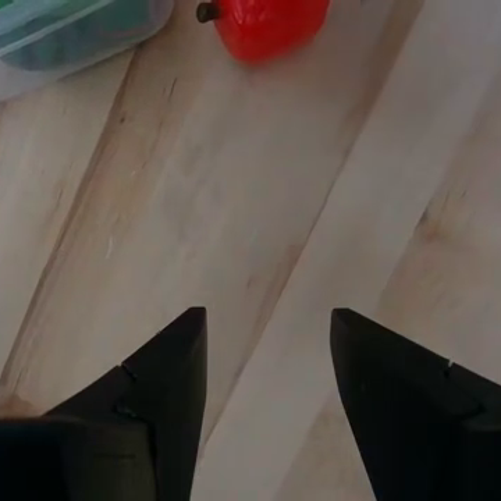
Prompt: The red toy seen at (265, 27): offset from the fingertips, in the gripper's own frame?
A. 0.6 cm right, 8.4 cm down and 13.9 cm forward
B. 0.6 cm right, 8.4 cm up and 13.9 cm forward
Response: B

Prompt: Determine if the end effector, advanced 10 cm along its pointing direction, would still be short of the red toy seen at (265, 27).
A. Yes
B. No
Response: A

